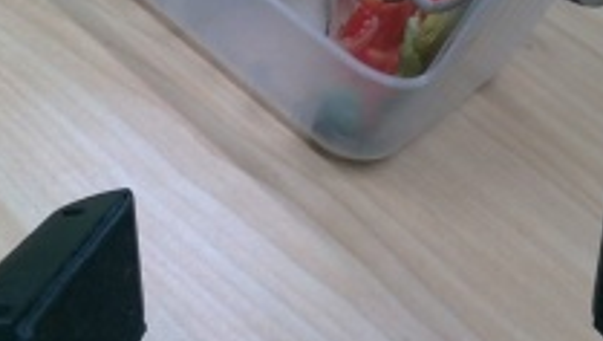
Find the distance between the point at <292, 264> and the camera. A rough figure will do.
21 centimeters
Estimate the camera's range to the point at <108, 169>. A rough figure will do.
22 centimeters
depth from camera for the point at <399, 148>
A rough figure will do.
24 centimeters
